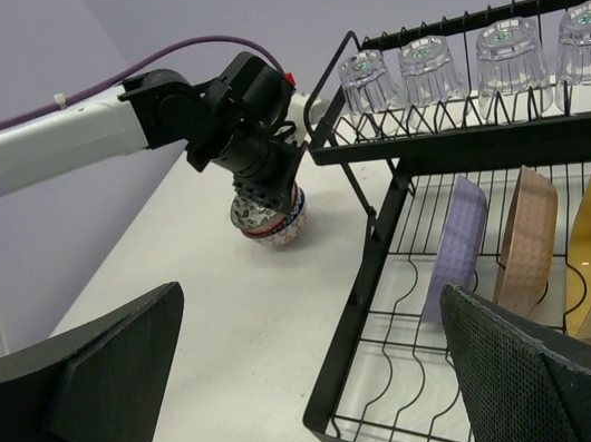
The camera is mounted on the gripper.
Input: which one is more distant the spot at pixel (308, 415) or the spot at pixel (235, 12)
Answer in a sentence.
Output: Comparing the spot at pixel (235, 12) and the spot at pixel (308, 415), the more distant object is the spot at pixel (235, 12).
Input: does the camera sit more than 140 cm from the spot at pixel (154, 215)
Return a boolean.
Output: false
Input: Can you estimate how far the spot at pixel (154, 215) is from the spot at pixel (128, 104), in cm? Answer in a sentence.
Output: As the crow flies, the spot at pixel (128, 104) to the spot at pixel (154, 215) is 61.7 cm.
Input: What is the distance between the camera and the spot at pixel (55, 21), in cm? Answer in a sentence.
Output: The depth of the spot at pixel (55, 21) is 91.9 cm.
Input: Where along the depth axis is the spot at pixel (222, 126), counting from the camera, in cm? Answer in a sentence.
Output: The z-distance from the camera to the spot at pixel (222, 126) is 45.5 cm.
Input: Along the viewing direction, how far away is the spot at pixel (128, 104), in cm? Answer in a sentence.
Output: The z-distance from the camera to the spot at pixel (128, 104) is 40.3 cm.
